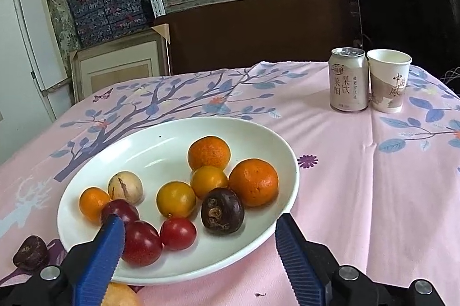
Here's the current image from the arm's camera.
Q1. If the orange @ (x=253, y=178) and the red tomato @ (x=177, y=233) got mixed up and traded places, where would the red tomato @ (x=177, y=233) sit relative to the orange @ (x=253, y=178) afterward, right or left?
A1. right

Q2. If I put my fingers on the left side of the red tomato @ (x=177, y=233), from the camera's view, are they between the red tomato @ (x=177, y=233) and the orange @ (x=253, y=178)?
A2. no

